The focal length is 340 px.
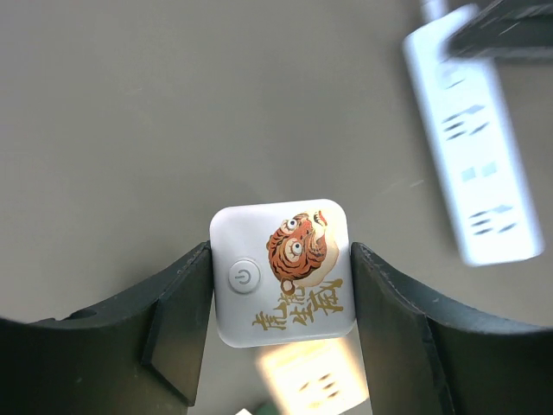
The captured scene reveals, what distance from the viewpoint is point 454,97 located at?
0.764 feet

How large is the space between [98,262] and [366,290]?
24.8cm

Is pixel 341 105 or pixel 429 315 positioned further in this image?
pixel 341 105

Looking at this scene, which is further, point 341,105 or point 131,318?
point 341,105

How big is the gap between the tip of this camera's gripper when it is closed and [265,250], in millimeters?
17

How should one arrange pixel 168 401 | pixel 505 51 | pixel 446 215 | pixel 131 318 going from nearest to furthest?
pixel 131 318 < pixel 168 401 < pixel 505 51 < pixel 446 215

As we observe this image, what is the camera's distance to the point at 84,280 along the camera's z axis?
0.285 meters

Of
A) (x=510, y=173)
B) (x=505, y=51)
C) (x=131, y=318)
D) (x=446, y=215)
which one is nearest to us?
(x=131, y=318)

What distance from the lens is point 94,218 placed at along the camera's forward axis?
0.283 meters

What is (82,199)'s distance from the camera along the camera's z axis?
0.930 ft

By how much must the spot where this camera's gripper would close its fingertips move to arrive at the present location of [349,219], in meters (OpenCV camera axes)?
(0.054, -0.010, 0.121)

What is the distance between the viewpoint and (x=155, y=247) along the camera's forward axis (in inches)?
11.04

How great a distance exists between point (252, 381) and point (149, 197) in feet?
0.572

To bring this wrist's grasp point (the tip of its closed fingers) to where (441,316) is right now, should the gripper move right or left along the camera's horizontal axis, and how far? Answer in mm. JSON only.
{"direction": "right", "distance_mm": 34}

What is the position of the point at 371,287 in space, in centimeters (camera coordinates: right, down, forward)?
(3.0, 2.6, 11.2)

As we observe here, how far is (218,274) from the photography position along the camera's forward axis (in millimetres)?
132

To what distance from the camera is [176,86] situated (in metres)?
0.277

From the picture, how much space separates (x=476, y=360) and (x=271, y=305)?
0.085 metres

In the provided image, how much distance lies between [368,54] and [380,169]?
92mm

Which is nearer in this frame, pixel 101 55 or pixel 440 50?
pixel 440 50

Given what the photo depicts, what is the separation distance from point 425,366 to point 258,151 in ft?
0.737

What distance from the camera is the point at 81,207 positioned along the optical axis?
0.284 meters

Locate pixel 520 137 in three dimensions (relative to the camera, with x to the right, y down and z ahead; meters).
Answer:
(0.188, -0.055, 0.261)

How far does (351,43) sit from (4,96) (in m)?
0.295

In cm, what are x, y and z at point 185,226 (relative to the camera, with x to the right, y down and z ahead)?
(-7.9, 1.5, 27.9)

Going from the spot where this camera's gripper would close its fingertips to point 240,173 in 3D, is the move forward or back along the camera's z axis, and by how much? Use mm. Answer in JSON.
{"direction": "forward", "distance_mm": 126}

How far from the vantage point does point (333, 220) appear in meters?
0.139
